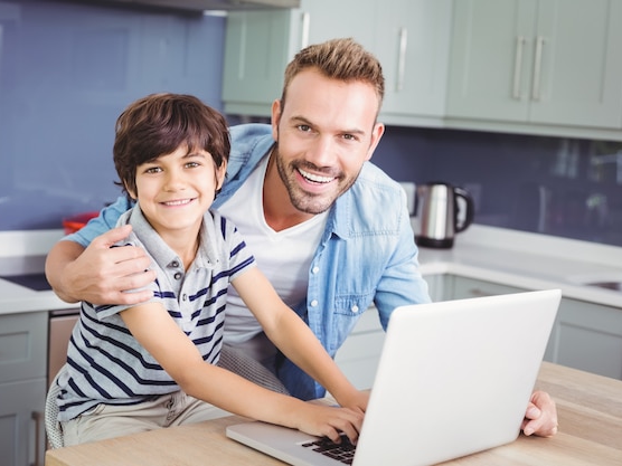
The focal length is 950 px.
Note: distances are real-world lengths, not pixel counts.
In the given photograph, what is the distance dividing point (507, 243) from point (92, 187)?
175 centimetres

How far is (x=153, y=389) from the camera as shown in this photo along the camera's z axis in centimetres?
171

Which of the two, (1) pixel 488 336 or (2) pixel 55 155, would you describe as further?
(2) pixel 55 155

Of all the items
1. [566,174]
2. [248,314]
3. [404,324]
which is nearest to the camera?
[404,324]

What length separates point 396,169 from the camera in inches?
165

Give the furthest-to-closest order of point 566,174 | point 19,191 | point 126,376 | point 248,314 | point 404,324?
point 566,174 > point 19,191 > point 248,314 > point 126,376 > point 404,324

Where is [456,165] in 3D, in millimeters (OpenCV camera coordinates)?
(648, -298, 4228)

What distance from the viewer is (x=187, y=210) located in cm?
167

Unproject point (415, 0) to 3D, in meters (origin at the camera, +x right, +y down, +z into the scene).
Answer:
(0.40, -0.90, 3.67)

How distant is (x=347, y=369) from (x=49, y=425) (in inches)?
61.6

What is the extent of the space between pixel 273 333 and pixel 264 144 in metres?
0.58

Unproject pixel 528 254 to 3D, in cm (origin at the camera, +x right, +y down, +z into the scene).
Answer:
(88, 9, 386)

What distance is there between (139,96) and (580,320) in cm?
168

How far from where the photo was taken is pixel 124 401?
5.61 ft

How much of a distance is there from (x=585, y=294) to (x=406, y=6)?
1314mm

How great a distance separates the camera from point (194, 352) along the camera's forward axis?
1.57 m

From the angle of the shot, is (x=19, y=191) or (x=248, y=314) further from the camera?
(x=19, y=191)

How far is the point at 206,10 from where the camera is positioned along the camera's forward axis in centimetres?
344

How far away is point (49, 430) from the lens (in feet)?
5.85

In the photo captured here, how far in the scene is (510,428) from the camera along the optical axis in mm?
1496

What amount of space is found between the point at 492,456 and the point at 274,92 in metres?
2.10

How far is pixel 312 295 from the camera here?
6.91 ft
